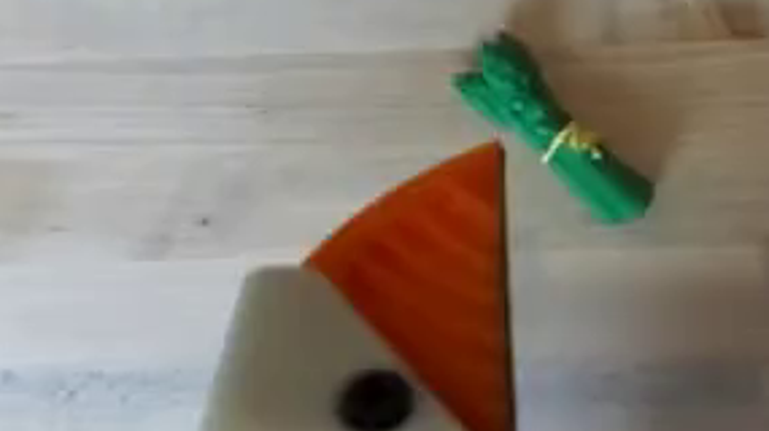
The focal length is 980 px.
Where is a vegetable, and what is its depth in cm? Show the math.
Pixel: (557, 136)
Edge pixels: (474, 53), (638, 216)
Apparent span = √((638 − 474)² + (216 − 53)²) = 231 px
Actual span ≈ 10.3 cm
Distance = focal length × actual span ÷ apparent span = 980 × 10.3 ÷ 231 = 43.7 cm
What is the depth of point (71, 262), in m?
0.444
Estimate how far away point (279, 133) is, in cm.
45.3
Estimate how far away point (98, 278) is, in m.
0.441
